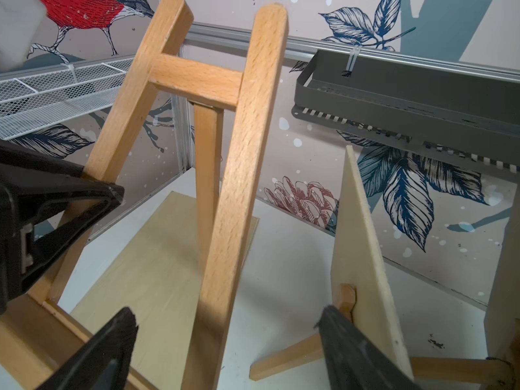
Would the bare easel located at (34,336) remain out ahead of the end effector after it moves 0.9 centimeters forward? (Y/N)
Y
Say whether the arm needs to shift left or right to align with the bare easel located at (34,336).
Compared with the jaws, the bare easel located at (34,336) is off to the left.
